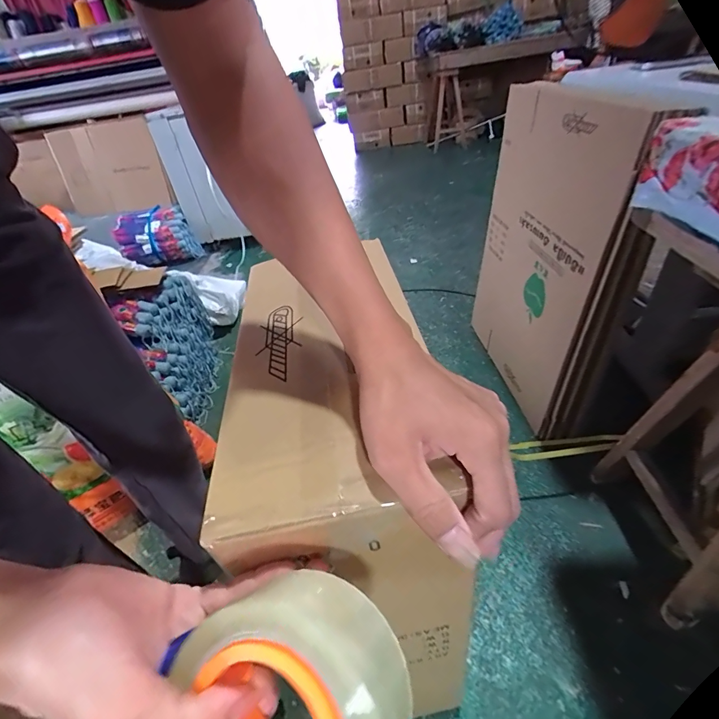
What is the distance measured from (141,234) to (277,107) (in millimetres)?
2204

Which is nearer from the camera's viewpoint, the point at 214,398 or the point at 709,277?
the point at 709,277

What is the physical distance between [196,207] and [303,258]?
7.123 ft

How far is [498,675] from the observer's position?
66.8 centimetres

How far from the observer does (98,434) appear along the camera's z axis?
497mm

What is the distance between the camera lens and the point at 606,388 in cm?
100.8

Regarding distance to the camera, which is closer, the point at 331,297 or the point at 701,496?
the point at 331,297

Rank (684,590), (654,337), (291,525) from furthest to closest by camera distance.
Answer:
(654,337), (684,590), (291,525)

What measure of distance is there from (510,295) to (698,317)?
45.4cm

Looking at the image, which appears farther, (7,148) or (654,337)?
(654,337)

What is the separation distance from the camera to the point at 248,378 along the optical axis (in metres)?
0.339

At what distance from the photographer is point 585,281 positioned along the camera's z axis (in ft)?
2.495

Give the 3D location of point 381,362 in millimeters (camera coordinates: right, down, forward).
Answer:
(14, 2, 246)

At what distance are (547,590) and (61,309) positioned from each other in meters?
0.925

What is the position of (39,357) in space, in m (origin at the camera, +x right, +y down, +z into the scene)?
(-0.363, -0.002, 0.440)

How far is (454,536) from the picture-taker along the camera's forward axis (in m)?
0.212

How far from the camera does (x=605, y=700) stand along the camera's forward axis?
62.7 centimetres

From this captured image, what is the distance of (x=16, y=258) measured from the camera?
407 mm

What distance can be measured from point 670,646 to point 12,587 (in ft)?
2.999

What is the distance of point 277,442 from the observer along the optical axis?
28.3cm

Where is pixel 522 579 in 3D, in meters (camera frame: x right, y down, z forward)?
(0.325, 0.441, 0.777)

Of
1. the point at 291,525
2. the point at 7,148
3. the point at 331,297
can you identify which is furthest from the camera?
the point at 7,148

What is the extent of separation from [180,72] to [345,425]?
269 millimetres
